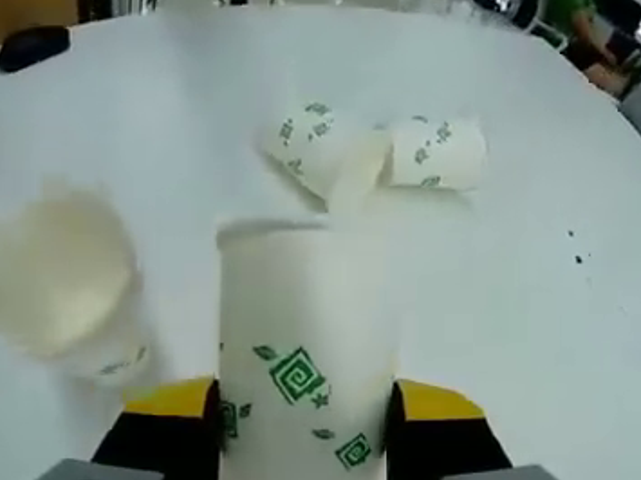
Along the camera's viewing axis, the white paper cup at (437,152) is 0.286 m out.
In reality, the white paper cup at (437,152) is 0.055 m wide.
